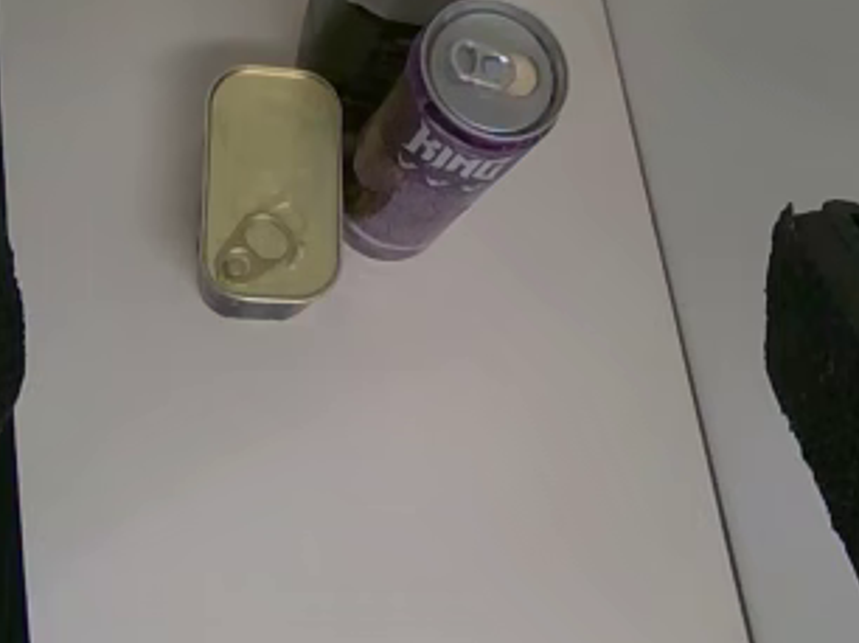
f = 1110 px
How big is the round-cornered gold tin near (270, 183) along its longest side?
In real life, the round-cornered gold tin near (270, 183) is about 0.104 m long.
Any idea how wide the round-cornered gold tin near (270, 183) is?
For the round-cornered gold tin near (270, 183), the width is 0.055 m.
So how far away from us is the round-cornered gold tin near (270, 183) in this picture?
The scene depth at the round-cornered gold tin near (270, 183) is 0.452 m.
